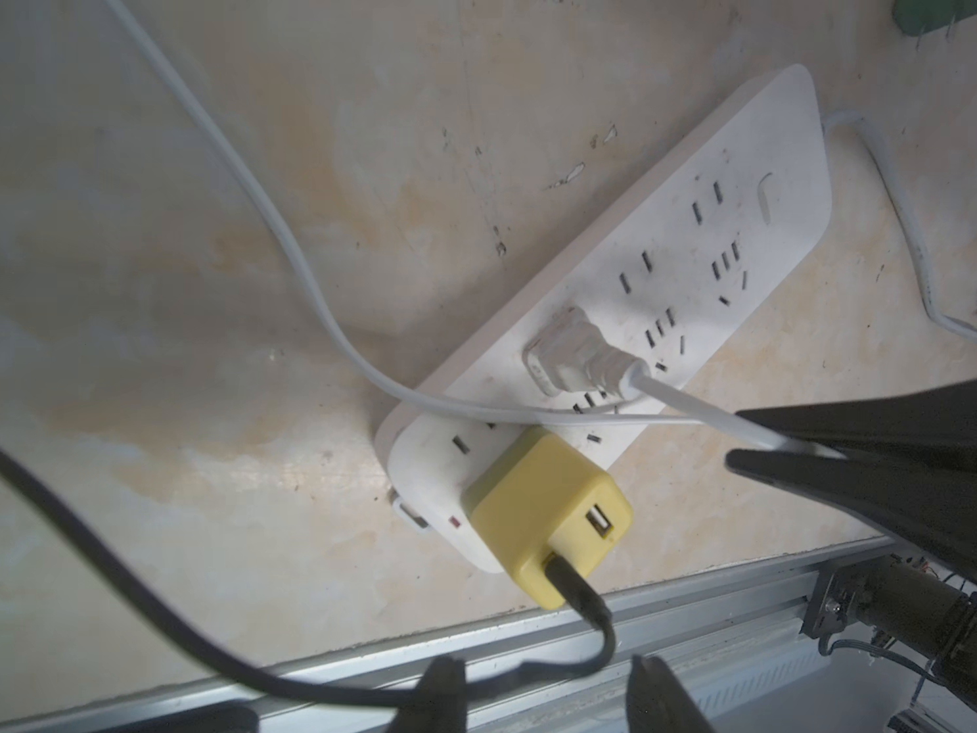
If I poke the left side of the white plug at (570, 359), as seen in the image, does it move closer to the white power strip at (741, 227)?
Yes
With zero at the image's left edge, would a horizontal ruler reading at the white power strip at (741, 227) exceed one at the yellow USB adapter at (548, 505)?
Yes
